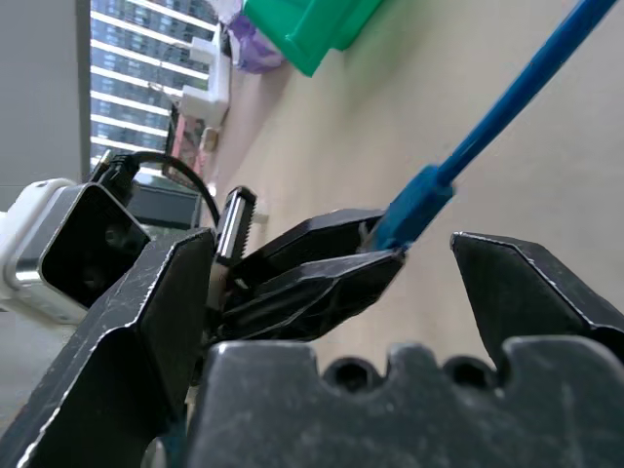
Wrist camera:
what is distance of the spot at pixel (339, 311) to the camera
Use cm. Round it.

Somewhere near 11 centimeters.

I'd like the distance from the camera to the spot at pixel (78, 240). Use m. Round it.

0.14 meters or so.

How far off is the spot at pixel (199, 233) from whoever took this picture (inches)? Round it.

The camera is 4 inches from the spot at pixel (199, 233).

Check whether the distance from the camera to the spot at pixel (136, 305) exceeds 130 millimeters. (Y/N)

N

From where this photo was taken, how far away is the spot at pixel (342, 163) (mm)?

Approximately 261 millimeters.

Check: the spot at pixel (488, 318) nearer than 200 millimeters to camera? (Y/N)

Y

